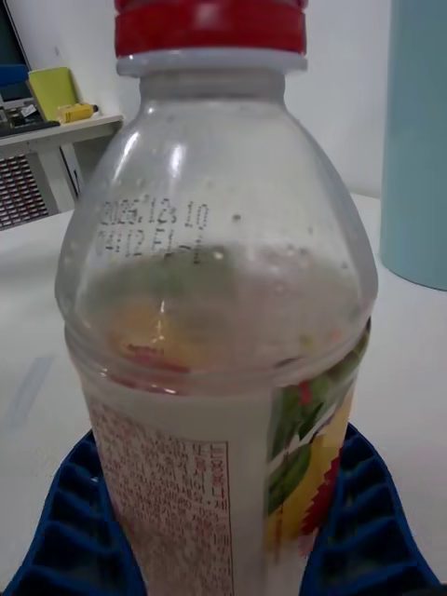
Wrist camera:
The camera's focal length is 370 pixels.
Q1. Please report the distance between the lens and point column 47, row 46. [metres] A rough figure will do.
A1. 1.83 metres

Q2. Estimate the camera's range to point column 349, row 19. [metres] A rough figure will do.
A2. 0.46 metres

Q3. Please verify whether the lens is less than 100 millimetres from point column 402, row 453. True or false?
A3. false

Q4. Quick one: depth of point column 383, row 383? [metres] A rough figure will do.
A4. 0.24 metres

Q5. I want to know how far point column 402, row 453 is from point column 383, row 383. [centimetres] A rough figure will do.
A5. 5 centimetres

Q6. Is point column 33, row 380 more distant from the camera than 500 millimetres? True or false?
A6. false

